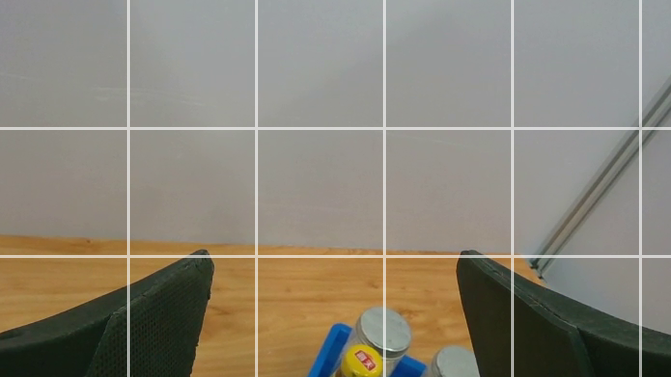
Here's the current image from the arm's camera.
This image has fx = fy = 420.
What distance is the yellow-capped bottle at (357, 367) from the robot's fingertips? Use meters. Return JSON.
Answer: {"estimate_m": 0.212}
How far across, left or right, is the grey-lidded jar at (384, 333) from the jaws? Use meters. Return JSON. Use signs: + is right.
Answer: {"right_m": 0.045}
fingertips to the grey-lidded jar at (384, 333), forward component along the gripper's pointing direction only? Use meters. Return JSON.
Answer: {"estimate_m": 0.088}
